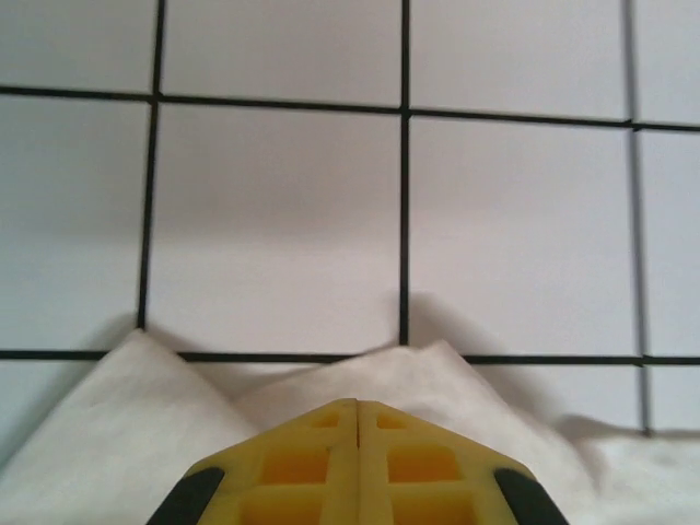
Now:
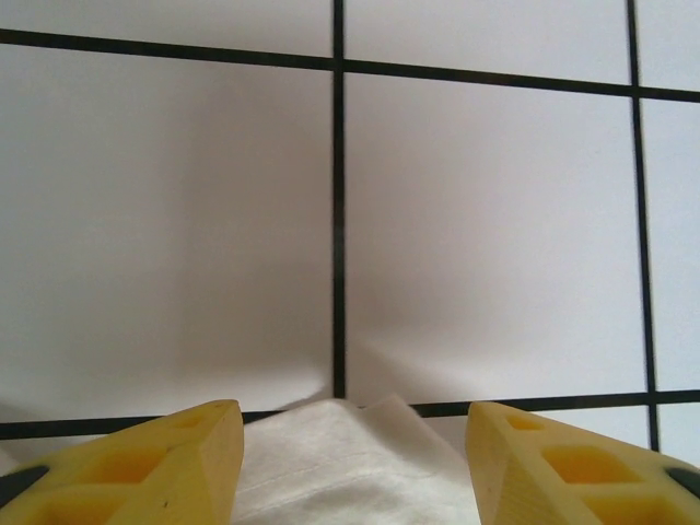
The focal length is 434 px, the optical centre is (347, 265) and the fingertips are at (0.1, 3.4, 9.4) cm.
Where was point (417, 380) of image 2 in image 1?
[459, 331]
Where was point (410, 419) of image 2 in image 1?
[454, 360]
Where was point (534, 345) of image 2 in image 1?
[545, 316]
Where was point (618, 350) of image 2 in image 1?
[615, 323]
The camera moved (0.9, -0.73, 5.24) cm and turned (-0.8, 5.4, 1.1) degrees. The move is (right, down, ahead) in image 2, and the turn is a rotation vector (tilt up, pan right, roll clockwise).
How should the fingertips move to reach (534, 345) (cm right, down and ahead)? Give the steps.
Same point in image 1: (545, 316)
Lens distortion: small
With the camera's turn undone = (545, 316) rotated by (0.8, -5.4, -1.1) degrees = (498, 305)
Shift in y = 305 - 345 = -40 px
Pixels from centre = 305 - 265 = 40 px
Depth = (focal length × move down - pixels from centre × move ahead) / shift = (434 × (-0.73) - 40 × 5.24) / (-40) = (-316.82 - 209.6) / (-40) = -526.42 / (-40) = 13.2 cm
Right of the camera = (x - centre x) × depth / focal length = (534 - 347) × 13.2 / 434 = 5.7 cm
Down from the camera = (y - centre y) × depth / focal length = (345 - 265) × 13.2 / 434 = 2.4 cm
Offset = (right, down, depth) - fingertips = (5.7, 2.4, 13.2) - (0.1, 3.4, 9.4) = (5.6, -1.0, 3.8) cm
If I closed now, would that point be between the fingertips? no
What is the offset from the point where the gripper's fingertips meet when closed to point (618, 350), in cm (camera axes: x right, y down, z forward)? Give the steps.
Same point in image 1: (615, 323)
Lens distortion: small
With the camera's turn undone = (615, 323) rotated by (0.8, -5.4, -1.1) degrees = (562, 310)
Shift in x = 562 - 618 = -56 px
Pixels from centre = 562 - 347 = 215 px
Depth = (focal length × move right - pixels from centre × move ahead) / shift = (434 × 0.9 - 215 × 5.24) / (-56) = (390.6 - 1126.6) / (-56) = -736 / (-56) = 13.1 cm
Right of the camera = (x - centre x) × depth / focal length = (618 - 347) × 13.1 / 434 = 8.2 cm
Down from the camera = (y - centre y) × depth / focal length = (350 - 265) × 13.1 / 434 = 2.6 cm
Offset = (right, down, depth) - fingertips = (8.2, 2.6, 13.1) - (0.1, 3.4, 9.4) = (8.1, -0.8, 3.7) cm
If I closed now, would that point be between the fingertips? no
